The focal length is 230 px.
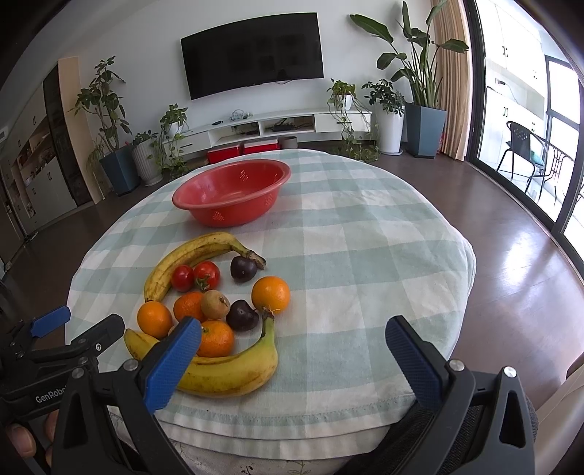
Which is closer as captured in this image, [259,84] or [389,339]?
[389,339]

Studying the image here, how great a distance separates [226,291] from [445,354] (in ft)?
0.756

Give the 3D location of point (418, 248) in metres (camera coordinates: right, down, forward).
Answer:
(0.159, -0.006, 0.251)

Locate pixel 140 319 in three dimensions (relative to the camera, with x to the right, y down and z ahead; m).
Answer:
(-0.153, 0.066, 0.180)

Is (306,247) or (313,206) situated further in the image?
(313,206)

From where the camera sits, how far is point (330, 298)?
0.218m

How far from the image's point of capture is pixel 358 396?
0.452 feet

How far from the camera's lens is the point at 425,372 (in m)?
0.064

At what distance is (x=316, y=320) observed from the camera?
0.200m

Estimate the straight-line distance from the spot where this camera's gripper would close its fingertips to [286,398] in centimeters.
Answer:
7.6

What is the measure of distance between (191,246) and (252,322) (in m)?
0.137

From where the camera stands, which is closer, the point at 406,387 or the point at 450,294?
the point at 406,387

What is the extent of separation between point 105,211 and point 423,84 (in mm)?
3500

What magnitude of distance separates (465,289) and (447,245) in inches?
2.78

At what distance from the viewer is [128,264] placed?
0.953ft

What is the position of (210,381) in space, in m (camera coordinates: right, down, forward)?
(-0.058, 0.091, 0.133)

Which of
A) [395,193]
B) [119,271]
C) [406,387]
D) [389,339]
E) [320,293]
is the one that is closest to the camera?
[389,339]

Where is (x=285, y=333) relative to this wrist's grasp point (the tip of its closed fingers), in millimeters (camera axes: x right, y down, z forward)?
(-8, 36, 64)

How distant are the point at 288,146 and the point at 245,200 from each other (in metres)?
1.988

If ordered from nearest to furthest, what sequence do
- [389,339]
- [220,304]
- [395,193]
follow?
[389,339] < [220,304] < [395,193]

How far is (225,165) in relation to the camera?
40.2 cm

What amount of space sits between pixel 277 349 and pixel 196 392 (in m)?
0.079

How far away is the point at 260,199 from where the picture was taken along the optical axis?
0.295m

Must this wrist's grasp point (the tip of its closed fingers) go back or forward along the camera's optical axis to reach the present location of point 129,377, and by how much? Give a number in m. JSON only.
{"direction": "back", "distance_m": 0.076}

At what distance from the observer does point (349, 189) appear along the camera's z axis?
0.389 m

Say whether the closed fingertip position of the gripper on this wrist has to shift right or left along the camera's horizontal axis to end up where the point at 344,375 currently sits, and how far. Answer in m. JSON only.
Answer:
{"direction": "right", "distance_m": 0.039}

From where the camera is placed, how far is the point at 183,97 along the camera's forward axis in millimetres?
1695
